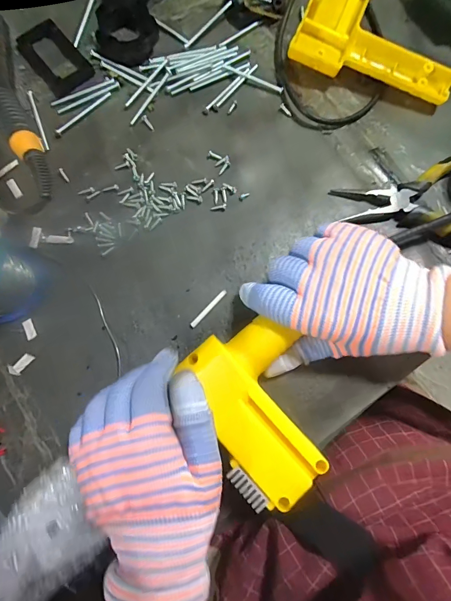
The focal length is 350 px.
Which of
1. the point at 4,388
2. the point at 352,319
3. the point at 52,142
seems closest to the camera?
the point at 352,319

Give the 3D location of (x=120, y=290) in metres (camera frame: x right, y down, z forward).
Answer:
(-0.089, -0.008, 0.299)

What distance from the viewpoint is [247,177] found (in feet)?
1.040

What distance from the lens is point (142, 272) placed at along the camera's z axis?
0.989 feet

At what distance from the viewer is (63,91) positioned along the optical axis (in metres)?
0.333

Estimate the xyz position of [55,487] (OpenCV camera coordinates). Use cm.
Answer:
(-11.7, 12.9, 24.2)

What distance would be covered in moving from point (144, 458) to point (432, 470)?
0.828 ft

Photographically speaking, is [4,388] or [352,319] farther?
[4,388]

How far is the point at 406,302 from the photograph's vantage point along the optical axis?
228 mm

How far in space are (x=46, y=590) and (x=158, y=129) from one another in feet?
1.209

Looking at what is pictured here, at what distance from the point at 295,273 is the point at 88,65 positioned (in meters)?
0.291

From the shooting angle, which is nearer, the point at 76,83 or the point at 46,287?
the point at 46,287

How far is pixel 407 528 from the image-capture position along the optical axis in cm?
26.9

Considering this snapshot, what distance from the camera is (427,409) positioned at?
1.244ft

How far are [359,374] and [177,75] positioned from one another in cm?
31.9

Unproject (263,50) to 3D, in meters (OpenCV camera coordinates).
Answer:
(0.037, -0.248, 0.349)

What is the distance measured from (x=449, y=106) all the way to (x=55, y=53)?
384 mm

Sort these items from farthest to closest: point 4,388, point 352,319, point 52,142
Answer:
point 52,142
point 4,388
point 352,319

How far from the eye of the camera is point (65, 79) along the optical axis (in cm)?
33.4

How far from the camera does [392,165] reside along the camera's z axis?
32.4 cm

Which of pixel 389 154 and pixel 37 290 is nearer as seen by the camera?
pixel 37 290

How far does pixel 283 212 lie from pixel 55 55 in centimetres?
27.1

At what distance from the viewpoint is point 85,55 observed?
0.340 m
